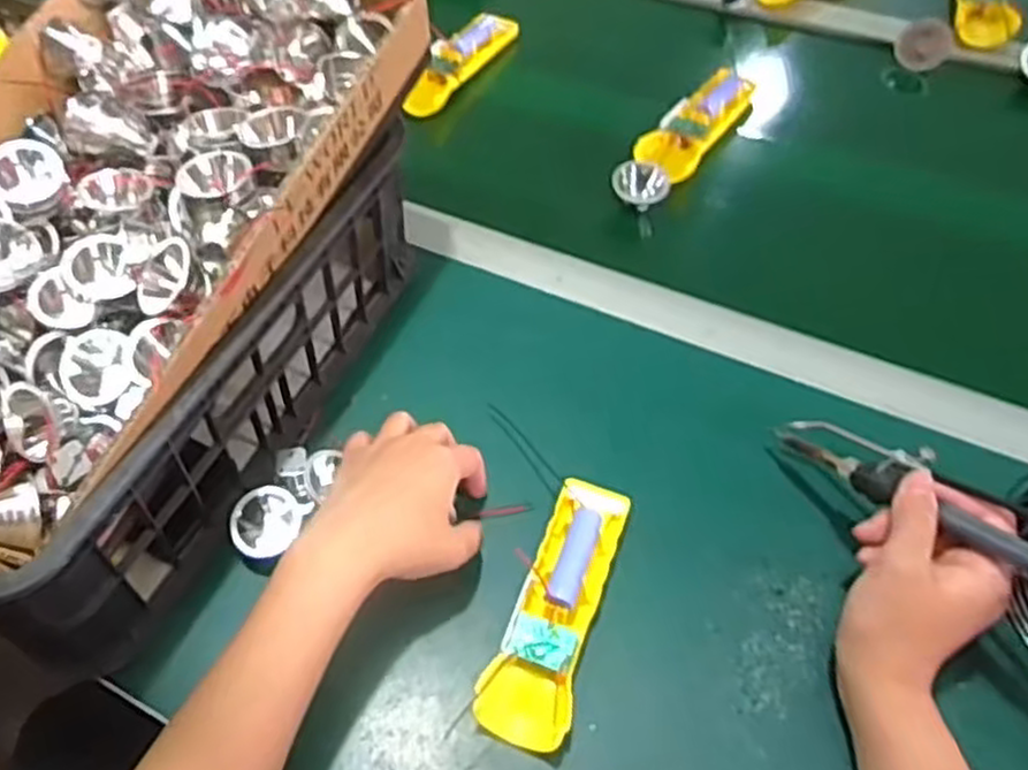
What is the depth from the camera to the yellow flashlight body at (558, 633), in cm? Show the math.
Opposite edges: (585, 481), (512, 746)
Real size across the view ≈ 16.4 cm
Size in the image = √((585 − 512)² + (746 − 481)²) = 275 px
Focal length ≈ 850 px
Distance = focal length × real size ÷ size in the image = 850 × 16.4 ÷ 275 = 50.7 cm
